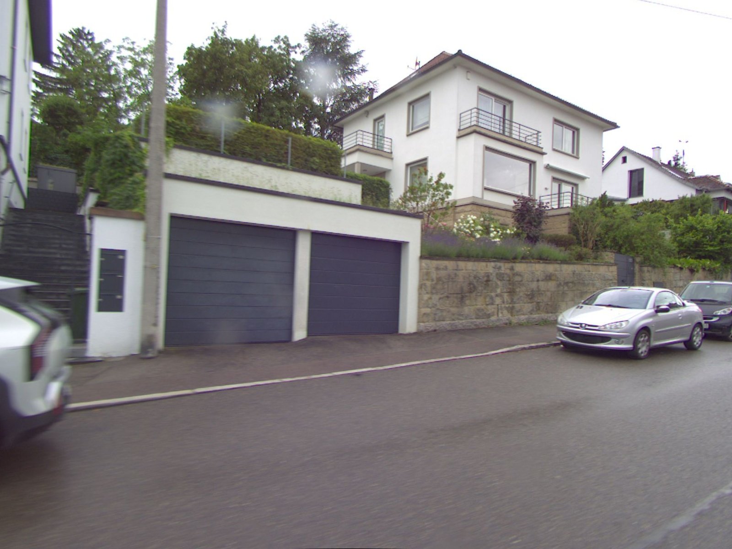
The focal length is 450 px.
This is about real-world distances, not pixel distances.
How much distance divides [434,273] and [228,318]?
17.8 ft

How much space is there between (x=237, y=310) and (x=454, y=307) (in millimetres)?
5853

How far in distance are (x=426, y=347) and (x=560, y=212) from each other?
50.3 ft

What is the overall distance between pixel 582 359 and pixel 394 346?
3534 mm

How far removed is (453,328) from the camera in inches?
454

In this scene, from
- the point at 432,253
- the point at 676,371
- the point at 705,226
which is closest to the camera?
the point at 676,371

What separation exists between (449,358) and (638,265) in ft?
46.4

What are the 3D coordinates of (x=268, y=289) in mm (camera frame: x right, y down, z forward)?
(-2090, 312, 9597)

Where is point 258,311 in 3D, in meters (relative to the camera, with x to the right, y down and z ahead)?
(-2.26, 0.75, 9.42)

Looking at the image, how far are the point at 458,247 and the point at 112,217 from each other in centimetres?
852

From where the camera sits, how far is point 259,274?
9445mm

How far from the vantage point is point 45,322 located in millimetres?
3509

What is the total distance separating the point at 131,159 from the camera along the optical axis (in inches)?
397

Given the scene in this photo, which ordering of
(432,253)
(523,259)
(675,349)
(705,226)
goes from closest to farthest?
(675,349), (432,253), (523,259), (705,226)

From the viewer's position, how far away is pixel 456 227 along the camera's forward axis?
14.7 meters

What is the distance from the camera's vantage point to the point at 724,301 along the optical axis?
12279mm

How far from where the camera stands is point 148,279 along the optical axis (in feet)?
24.6

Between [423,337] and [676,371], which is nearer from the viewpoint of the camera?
[676,371]

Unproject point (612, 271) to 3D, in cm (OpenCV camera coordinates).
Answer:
(919, -13, 1708)

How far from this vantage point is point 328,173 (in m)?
13.3

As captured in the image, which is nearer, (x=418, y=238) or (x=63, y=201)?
(x=418, y=238)

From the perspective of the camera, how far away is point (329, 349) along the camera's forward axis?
27.9 feet

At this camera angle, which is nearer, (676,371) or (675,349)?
(676,371)
